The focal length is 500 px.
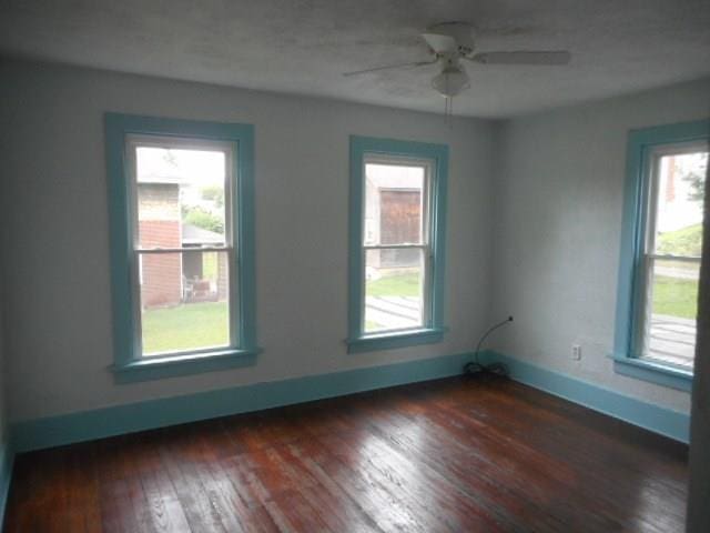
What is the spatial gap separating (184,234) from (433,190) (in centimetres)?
225

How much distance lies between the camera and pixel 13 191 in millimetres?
3025

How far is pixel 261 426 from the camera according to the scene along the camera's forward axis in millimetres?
3611

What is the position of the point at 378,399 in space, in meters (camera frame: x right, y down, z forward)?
(0.20, 1.12, 4.21)

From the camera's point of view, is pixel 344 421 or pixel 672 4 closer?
pixel 672 4

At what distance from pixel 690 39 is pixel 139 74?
10.5 feet

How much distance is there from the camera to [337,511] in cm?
259

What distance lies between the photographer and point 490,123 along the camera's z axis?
4.86 metres

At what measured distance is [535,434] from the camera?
11.7 feet

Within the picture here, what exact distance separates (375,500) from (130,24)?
8.87 feet

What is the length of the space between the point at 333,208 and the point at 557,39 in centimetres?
209

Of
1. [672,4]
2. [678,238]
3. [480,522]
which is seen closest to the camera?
[672,4]

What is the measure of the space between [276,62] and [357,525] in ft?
8.46

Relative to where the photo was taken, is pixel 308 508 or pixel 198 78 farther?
pixel 198 78

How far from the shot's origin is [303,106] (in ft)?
12.7

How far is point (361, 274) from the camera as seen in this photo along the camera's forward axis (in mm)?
4262

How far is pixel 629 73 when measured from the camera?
3.13m

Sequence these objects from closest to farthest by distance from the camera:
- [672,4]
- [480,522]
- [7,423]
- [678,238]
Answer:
[672,4], [480,522], [7,423], [678,238]

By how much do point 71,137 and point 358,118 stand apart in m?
2.10

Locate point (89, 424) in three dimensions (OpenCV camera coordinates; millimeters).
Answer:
(-1777, 1057, 3334)

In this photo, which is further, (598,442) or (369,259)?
(369,259)

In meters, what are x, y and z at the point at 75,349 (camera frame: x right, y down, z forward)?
(-1.83, 0.54, 3.28)

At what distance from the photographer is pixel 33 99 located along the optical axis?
3033 mm
